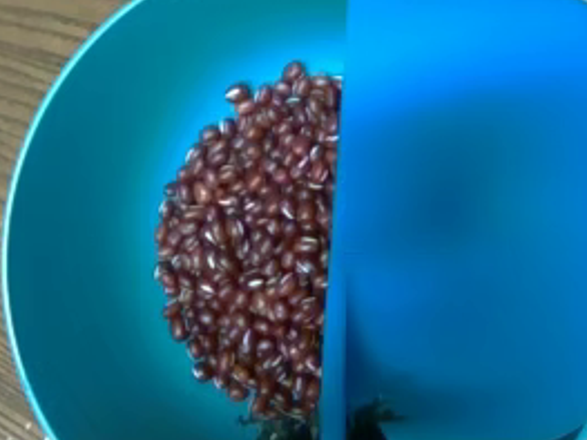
How far from the camera would you say the spot at (x=257, y=135) is? Use a full sentence.

Measured from the camera, the spot at (x=257, y=135) is 23.9 cm away.

How far from the camera would you say the spot at (x=117, y=224) is? Use a full sentence.

Measured from the camera, the spot at (x=117, y=224) is 23.9 cm away.

How far from the camera would you say the spot at (x=291, y=215) is? Use a full sentence.

Measured from the camera, the spot at (x=291, y=215) is 23.1 cm away.

